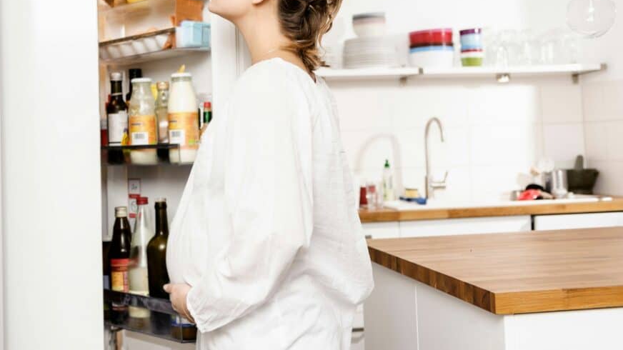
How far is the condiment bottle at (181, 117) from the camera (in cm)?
195.7
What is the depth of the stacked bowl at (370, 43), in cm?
377.7
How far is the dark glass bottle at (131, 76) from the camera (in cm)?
215.2
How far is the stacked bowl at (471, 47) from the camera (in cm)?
386.7
